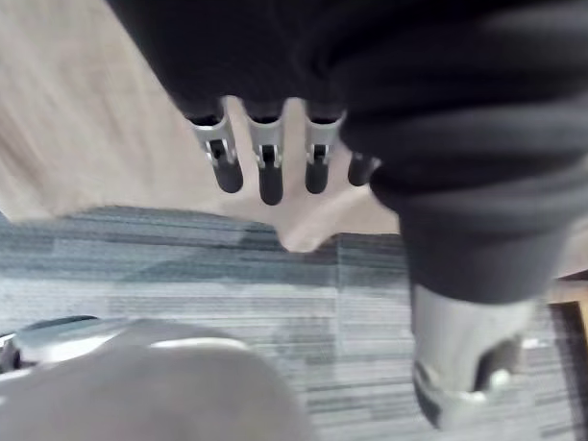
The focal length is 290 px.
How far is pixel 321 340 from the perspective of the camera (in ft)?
1.874

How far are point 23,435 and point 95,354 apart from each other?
54 millimetres

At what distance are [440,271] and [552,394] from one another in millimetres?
1043

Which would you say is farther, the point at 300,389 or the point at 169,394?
the point at 300,389

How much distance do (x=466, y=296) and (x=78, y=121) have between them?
0.690ft

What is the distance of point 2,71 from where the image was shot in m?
0.141

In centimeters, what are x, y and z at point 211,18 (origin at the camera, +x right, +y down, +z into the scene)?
(-1.7, -4.2, 6.3)

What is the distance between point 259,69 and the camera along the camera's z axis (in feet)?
0.242

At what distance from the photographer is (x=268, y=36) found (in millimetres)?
64

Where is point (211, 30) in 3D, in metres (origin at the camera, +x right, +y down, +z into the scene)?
(-0.018, -0.042, 0.066)

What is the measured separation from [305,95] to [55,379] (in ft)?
0.707

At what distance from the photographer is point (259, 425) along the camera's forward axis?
0.183 m

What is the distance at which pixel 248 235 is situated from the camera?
1.941 feet

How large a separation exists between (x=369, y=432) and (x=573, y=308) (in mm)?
775

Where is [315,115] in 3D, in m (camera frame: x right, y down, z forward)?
(0.009, -0.043, 0.121)

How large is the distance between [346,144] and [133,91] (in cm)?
14.7

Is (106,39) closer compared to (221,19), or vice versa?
(221,19)

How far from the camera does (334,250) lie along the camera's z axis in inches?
25.38

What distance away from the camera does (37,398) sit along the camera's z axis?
16.0 centimetres

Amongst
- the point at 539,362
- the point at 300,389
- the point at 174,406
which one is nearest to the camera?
the point at 174,406

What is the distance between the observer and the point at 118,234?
0.516 m

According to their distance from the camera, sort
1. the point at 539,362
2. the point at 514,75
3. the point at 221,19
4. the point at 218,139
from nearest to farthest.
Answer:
the point at 514,75 < the point at 221,19 < the point at 218,139 < the point at 539,362

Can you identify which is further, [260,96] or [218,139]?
[218,139]
